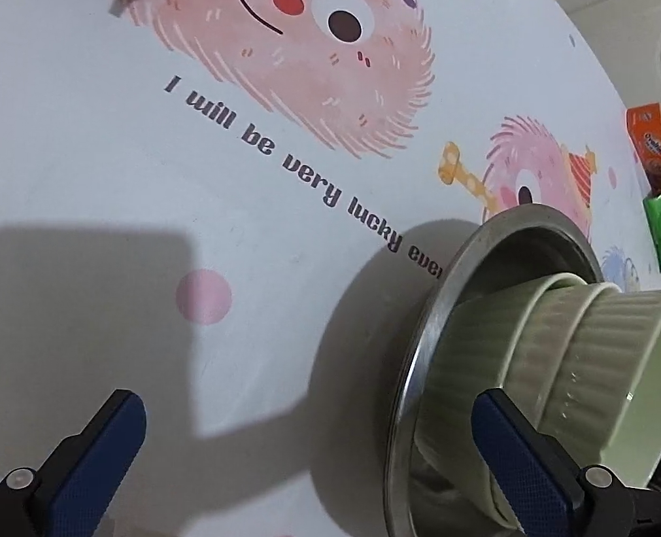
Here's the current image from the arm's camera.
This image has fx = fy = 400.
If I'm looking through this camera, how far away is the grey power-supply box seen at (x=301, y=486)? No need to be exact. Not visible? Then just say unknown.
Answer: unknown
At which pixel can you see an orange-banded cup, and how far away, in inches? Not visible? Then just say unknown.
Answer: unknown
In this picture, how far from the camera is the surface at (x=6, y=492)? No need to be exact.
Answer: Somewhere near 2 inches.
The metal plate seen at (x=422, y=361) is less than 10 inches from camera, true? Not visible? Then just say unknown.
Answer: yes
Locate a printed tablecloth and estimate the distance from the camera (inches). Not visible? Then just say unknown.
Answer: (x=46, y=132), 4 inches
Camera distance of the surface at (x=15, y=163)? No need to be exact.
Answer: Roughly 4 inches.
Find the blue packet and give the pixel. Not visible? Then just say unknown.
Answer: unknown
